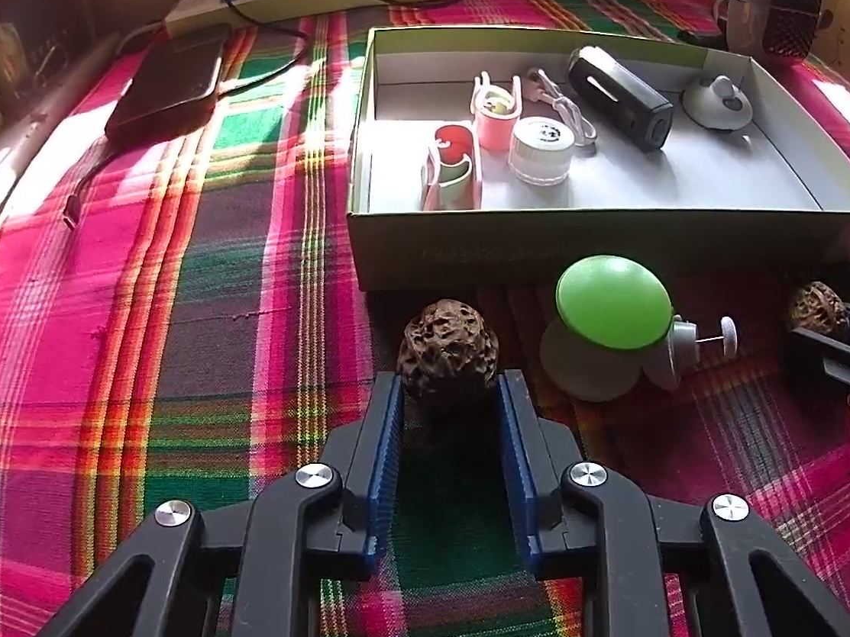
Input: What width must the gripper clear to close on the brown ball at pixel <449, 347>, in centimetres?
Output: Approximately 2.5 cm.
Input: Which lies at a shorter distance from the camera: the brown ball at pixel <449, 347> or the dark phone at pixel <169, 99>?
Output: The brown ball, I think.
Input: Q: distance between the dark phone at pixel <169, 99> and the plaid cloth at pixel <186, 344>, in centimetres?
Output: They're about 16.8 cm apart.
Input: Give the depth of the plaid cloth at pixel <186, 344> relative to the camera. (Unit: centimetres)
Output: Somewhere near 14.5 cm.
